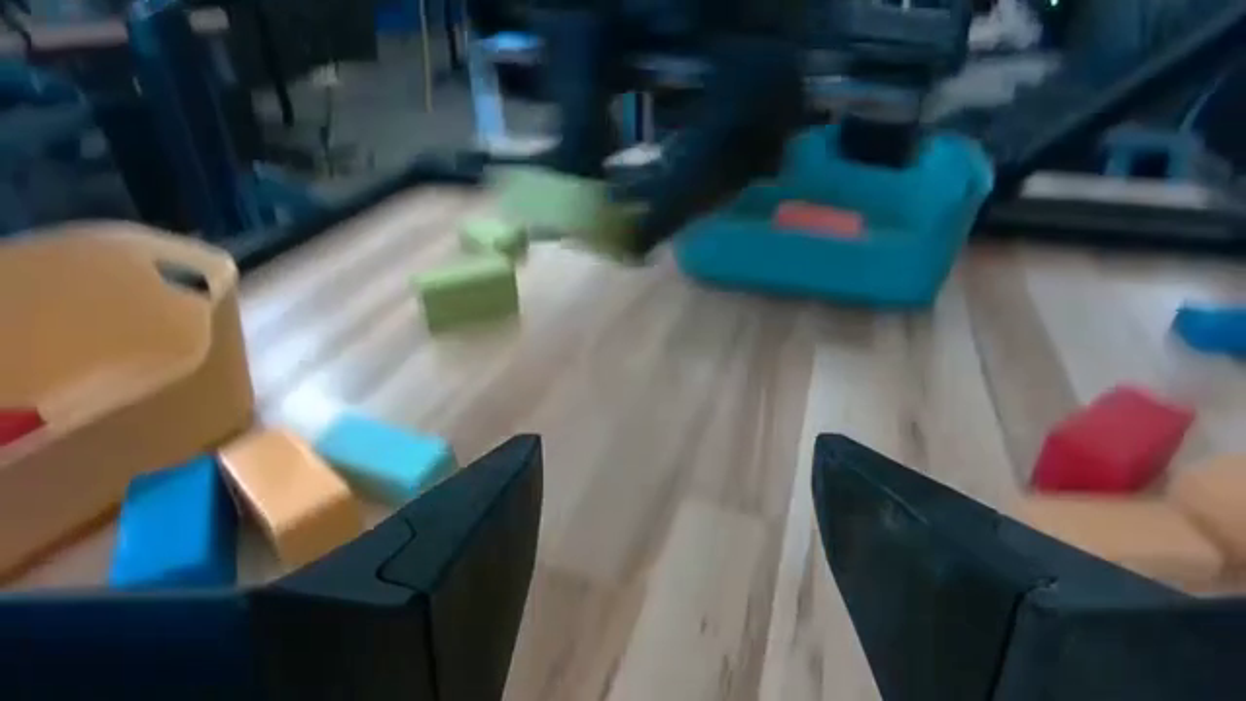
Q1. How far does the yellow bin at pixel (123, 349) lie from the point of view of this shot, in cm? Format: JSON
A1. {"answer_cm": 34.8}

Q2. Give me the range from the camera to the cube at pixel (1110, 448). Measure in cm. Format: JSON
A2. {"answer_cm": 24.6}

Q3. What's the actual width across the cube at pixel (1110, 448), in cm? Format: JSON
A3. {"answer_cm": 5.7}

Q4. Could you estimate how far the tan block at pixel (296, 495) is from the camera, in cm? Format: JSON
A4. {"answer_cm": 23.4}

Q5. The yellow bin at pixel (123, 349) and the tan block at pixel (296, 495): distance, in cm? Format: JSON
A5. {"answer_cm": 20.2}

